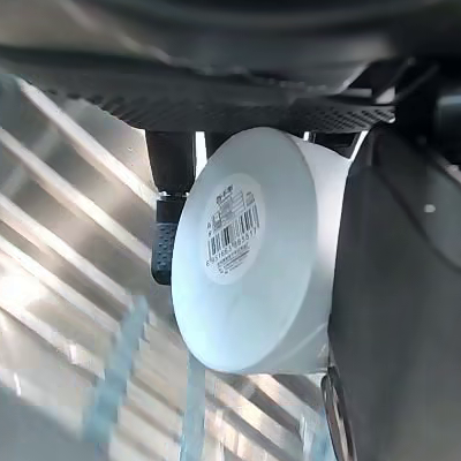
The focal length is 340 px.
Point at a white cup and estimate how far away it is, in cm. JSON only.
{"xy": [258, 228], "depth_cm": 8.4}
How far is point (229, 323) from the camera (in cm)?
8.5
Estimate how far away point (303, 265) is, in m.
0.071
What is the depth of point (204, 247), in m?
0.100
